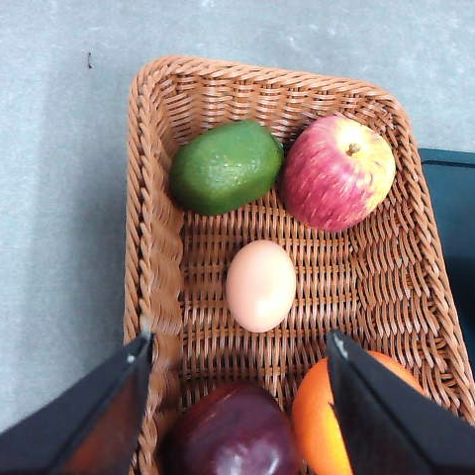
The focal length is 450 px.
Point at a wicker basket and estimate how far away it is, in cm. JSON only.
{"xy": [373, 282], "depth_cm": 31.9}
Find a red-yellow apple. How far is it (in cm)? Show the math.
Position in the image: (340, 167)
Edges: (311, 226), (362, 125)
Size in pixels = sqrt((362 - 311)^2 + (226 - 125)^2) = 113 px
True size: about 7.5 cm
Distance from the camera = focal length * true size / size in pixels = 450 * 7.5 / 113 = 29.9 cm
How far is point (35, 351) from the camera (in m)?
0.27
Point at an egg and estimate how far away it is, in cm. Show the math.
Position in the image: (261, 274)
Edges: (260, 240), (260, 332)
Size in pixels = 332 - 240 = 92 px
True size: about 5.7 cm
Distance from the camera = focal length * true size / size in pixels = 450 * 5.7 / 92 = 27.9 cm
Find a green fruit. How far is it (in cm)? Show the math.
Position in the image: (228, 167)
Edges: (172, 192), (279, 142)
Size in pixels = sqrt((279 - 172)^2 + (192 - 142)^2) = 118 px
True size: about 7.8 cm
Distance from the camera = focal length * true size / size in pixels = 450 * 7.8 / 118 = 29.7 cm
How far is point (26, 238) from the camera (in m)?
0.29
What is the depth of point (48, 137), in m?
0.32
